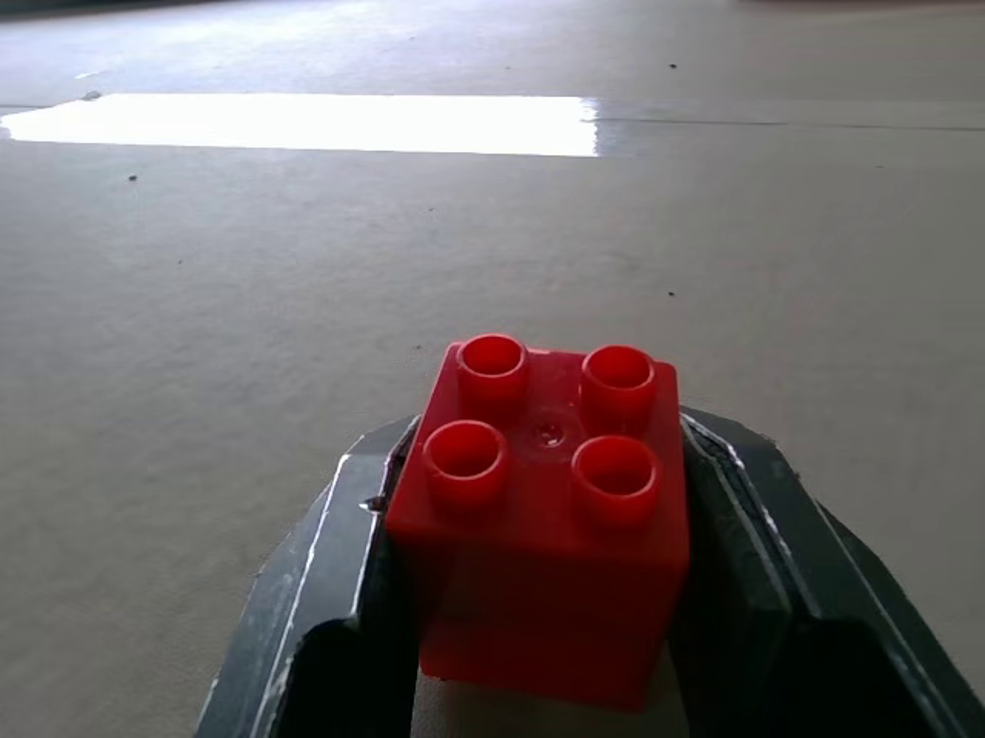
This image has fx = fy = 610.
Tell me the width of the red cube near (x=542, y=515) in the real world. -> 3.2 cm
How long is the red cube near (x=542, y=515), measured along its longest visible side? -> 4.5 cm
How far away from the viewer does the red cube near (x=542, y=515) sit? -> 6.5 cm
